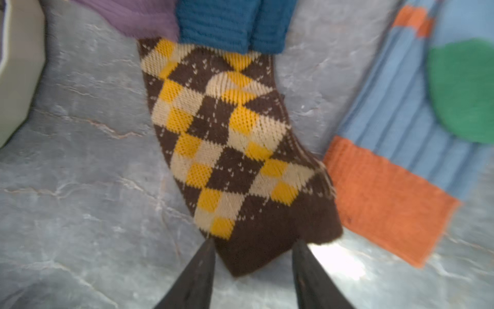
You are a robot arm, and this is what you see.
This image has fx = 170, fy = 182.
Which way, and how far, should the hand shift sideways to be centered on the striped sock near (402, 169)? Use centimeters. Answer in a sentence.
The lateral move that lines the hand up with the striped sock near (402, 169) is 8.2 cm right.
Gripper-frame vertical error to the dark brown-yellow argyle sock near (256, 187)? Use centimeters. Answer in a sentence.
For the arm to point straight at the dark brown-yellow argyle sock near (256, 187), its up/down shift in the tool frame is 3.1 cm up.
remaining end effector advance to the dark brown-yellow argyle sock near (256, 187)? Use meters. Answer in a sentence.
The forward offset of the dark brown-yellow argyle sock near (256, 187) from the gripper's fingertips along the tool axis is 0.012 m.
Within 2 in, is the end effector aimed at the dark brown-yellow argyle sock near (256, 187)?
yes
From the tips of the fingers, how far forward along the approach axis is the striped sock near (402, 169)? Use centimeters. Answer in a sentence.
The gripper's remaining advance to be level with the striped sock near (402, 169) is 1.7 cm.
